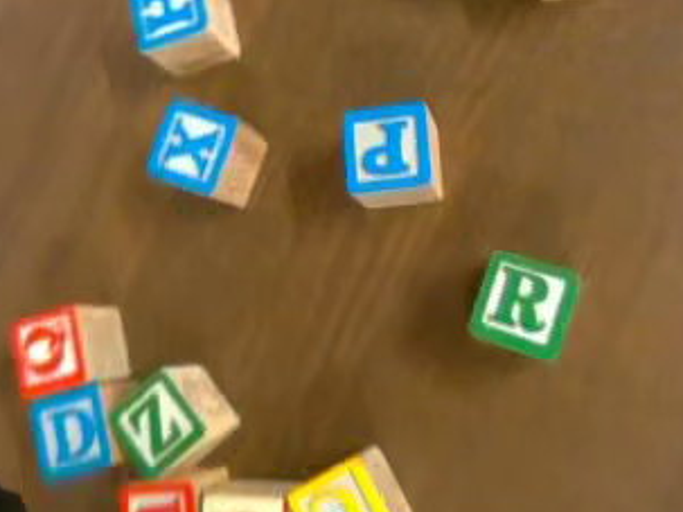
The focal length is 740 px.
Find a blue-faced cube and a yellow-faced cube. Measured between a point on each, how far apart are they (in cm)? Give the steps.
Blue-faced cube: pixel (393, 147), depth ≈ 25.7 cm
Yellow-faced cube: pixel (348, 506), depth ≈ 24.8 cm
Difference in the image plane ≈ 12.4 cm
Depth difference = 25.7 - 24.8 = 0.9 cm
Straight-line distance = √(difference in the image plane² + depth difference²) = √(12.4² + 0.9²) = 12.4 cm
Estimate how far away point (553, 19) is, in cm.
28.0
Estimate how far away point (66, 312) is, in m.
0.279
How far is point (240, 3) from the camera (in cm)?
31.1
